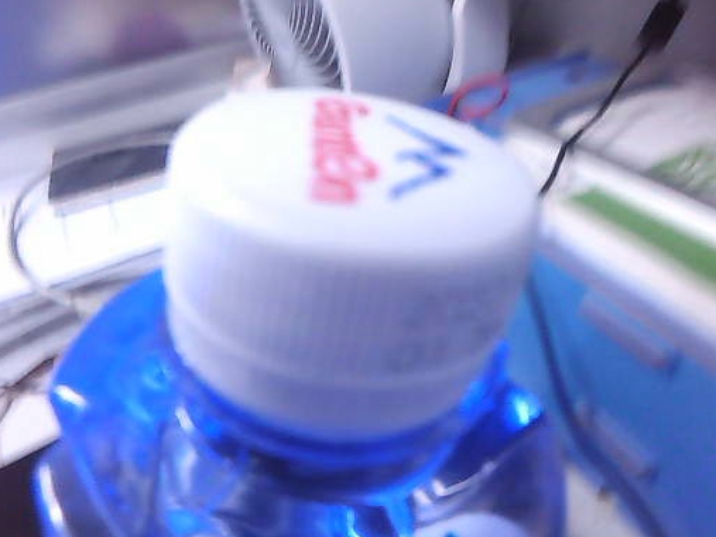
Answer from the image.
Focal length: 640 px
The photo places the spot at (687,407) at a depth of 0.219 m.
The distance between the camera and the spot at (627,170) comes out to 0.283 m.
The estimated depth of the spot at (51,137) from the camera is 0.633 m.
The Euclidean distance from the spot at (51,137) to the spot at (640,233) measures 0.578 m.
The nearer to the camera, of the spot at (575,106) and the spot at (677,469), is the spot at (677,469).
